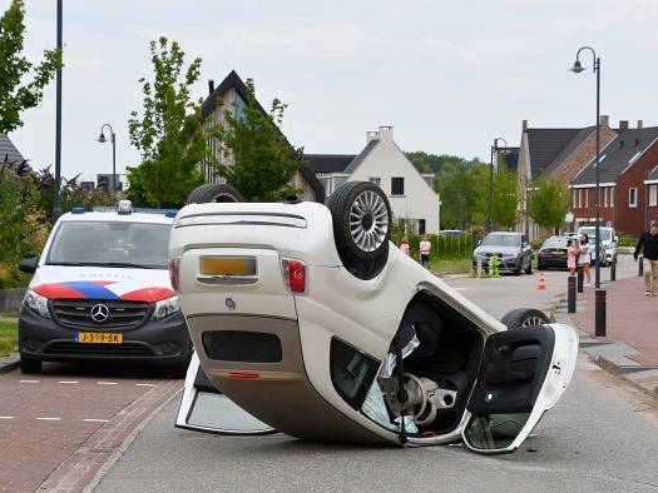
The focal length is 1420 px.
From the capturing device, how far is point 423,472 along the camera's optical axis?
8839 mm

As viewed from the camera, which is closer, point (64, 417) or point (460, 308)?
point (460, 308)

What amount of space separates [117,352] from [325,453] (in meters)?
6.12

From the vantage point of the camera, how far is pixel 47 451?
10.1m

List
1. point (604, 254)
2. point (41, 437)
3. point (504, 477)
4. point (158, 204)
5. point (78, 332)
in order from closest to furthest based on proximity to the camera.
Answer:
point (504, 477), point (41, 437), point (78, 332), point (158, 204), point (604, 254)

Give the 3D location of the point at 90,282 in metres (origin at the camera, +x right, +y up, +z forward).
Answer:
(-2.61, -0.39, 15.58)

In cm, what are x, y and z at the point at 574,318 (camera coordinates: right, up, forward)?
(472, -139, 2735)

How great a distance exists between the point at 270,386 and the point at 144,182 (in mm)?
29169

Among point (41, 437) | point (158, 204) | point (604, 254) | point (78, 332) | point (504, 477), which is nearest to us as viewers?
point (504, 477)

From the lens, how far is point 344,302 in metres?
8.96

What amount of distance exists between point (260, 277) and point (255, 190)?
110 ft

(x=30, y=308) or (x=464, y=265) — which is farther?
(x=464, y=265)

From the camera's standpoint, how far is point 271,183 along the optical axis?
42336 mm

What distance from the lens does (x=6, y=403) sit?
1296cm

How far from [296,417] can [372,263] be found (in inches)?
46.7

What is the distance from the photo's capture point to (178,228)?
358 inches

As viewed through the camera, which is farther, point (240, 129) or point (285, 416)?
point (240, 129)

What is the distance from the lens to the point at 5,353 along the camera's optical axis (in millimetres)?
17091

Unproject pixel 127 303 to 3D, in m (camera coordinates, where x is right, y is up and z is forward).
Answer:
(-2.18, -0.62, 15.36)

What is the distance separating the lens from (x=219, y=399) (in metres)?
10.6

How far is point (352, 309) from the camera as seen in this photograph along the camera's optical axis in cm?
904

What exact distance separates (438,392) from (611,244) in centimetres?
5514

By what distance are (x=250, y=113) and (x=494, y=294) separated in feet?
32.8
